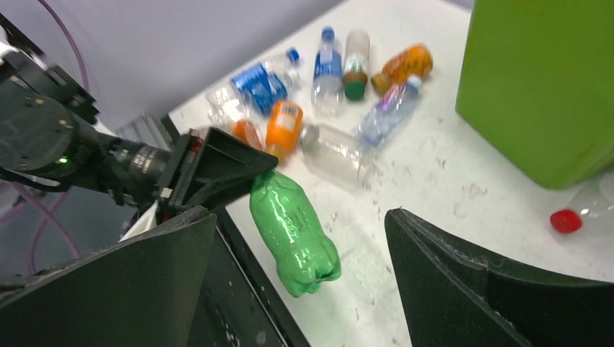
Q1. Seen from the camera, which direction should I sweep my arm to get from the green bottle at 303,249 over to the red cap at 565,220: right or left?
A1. right

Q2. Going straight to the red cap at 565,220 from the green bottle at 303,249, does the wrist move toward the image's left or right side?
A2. right

